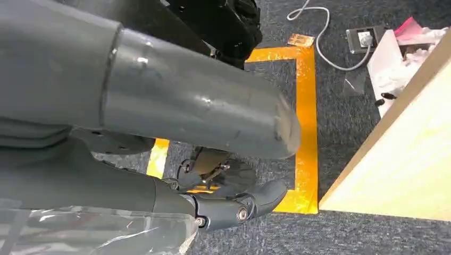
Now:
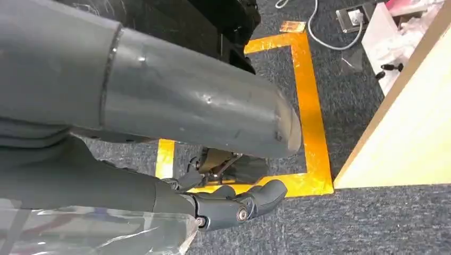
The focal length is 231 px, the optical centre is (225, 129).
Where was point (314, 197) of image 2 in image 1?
[298, 215]
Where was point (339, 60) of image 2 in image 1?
[342, 81]
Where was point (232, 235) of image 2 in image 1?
[213, 241]
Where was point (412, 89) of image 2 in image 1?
[389, 140]
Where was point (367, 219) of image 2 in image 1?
[347, 244]
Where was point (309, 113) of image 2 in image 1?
[305, 131]
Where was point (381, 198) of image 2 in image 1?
[364, 226]
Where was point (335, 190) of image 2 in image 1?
[319, 211]
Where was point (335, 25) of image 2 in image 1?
[343, 45]
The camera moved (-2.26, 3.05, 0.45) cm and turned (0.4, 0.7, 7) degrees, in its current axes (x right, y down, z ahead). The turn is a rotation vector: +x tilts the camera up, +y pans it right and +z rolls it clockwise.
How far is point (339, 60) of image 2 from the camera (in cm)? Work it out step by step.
Same point in image 1: (342, 81)
Lens distortion: small
With the camera's turn undone = (342, 81) rotated by (-0.4, -0.7, -7) degrees = (332, 69)
Shift in y = 69 - 60 = 9 px, too small to triangulate
Estimated depth: about 80.7 cm
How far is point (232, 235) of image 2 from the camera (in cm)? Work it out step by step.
Same point in image 1: (213, 241)
Lens distortion: small
With the camera's turn undone = (213, 241) rotated by (-0.4, -0.7, -7) degrees = (224, 244)
Shift in y = 244 - 235 = 9 px, too small to triangulate
Estimated depth: about 65.4 cm
